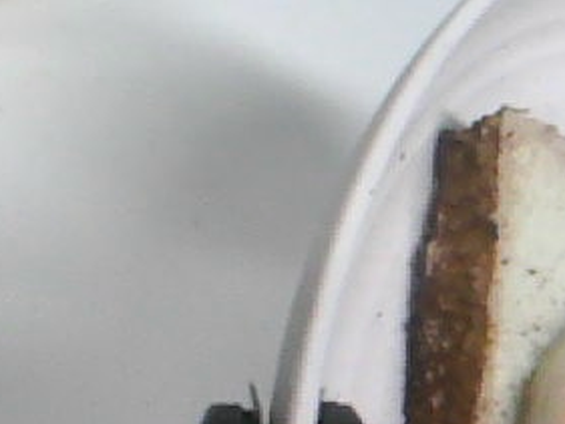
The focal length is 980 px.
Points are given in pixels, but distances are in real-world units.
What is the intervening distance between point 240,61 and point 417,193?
19.2 centimetres

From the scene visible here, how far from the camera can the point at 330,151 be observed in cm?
36.7

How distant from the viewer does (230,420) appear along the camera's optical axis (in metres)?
0.12

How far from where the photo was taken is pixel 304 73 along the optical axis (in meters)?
0.37

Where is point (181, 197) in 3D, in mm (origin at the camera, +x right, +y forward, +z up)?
(-32, 309, 4)

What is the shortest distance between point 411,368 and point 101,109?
16.5cm

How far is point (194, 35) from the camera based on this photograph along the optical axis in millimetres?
334

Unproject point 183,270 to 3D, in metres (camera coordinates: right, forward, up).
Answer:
(-0.030, 0.301, -0.018)

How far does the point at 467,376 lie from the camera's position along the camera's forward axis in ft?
0.51

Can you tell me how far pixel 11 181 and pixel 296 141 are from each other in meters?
0.12

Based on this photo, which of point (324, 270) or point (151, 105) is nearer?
point (324, 270)

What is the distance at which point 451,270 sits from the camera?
0.526 ft

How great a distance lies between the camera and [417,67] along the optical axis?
133 millimetres

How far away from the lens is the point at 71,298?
0.883 feet

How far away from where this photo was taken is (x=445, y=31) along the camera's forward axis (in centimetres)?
13.7

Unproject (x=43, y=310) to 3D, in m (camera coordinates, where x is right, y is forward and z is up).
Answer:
(-0.064, 0.262, -0.026)

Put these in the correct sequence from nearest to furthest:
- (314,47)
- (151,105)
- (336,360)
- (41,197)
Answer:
(336,360), (41,197), (151,105), (314,47)

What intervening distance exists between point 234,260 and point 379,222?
0.17m

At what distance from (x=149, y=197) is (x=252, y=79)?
0.07 metres

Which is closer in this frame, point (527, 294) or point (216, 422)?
point (216, 422)

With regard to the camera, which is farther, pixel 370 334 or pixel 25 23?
pixel 25 23

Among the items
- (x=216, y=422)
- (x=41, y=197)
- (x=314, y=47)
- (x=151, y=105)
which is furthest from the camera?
(x=314, y=47)
